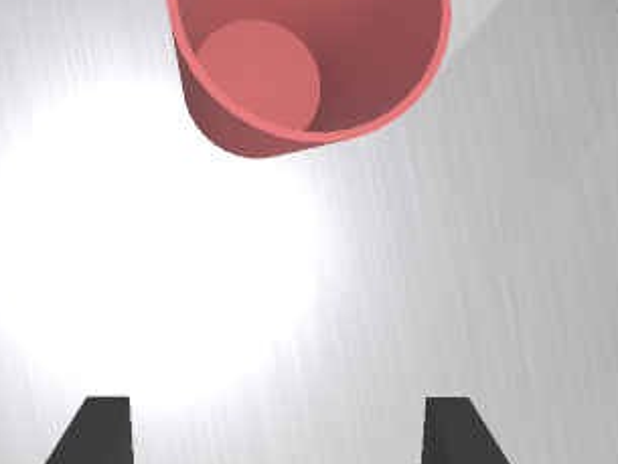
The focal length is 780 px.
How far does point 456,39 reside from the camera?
0.360 meters

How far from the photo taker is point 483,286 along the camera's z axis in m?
0.353

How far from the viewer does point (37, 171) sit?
1.019 feet

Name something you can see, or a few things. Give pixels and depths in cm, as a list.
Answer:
- cup (302, 5): 31.6 cm

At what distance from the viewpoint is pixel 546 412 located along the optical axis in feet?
1.166

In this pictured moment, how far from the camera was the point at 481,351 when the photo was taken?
0.350 m

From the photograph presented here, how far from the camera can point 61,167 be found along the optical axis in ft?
1.027

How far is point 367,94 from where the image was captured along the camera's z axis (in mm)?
285
